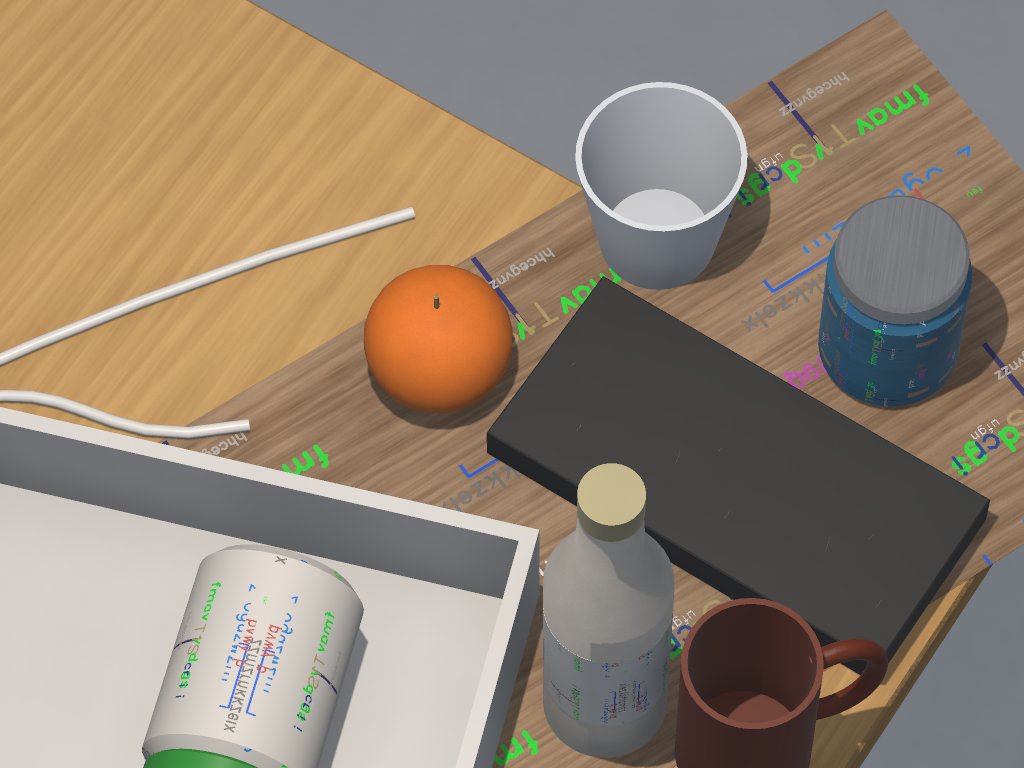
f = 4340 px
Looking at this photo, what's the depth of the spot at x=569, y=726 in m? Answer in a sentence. The depth of the spot at x=569, y=726 is 2.07m.
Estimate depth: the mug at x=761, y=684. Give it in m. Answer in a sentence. Looking through the camera, the mug at x=761, y=684 is about 2.09m away.
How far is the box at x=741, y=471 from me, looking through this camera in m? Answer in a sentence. The z-distance from the camera to the box at x=741, y=471 is 2.13m.
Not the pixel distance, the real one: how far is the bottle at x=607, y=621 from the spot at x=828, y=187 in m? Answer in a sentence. The bottle at x=607, y=621 and the spot at x=828, y=187 are 0.36m apart.
